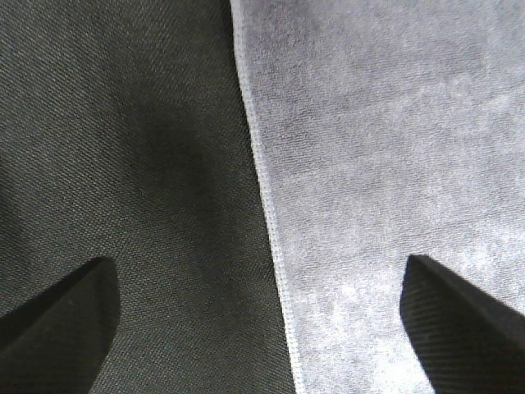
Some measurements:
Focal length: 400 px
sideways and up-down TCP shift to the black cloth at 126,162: left 7.1 centimetres, up 0.3 centimetres
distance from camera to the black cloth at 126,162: 22.1 centimetres
